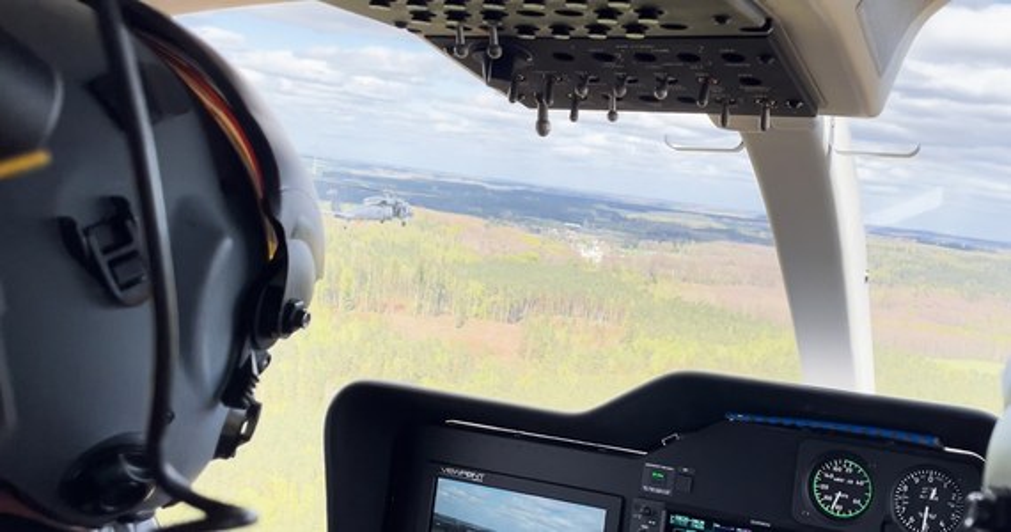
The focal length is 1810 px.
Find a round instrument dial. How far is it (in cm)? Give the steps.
Position in the image: (841, 488)
Edges: (816, 467), (866, 509)
Size in pixels = √((866 − 816)² + (509 − 467)²) = 65 px
True size ≈ 5.7 cm
Depth = focal length × true size ÷ size in pixels = 1810 × 5.7 ÷ 65 = 158.7 cm
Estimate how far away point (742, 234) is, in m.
1.788
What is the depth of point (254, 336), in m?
0.900
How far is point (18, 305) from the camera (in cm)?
84.1
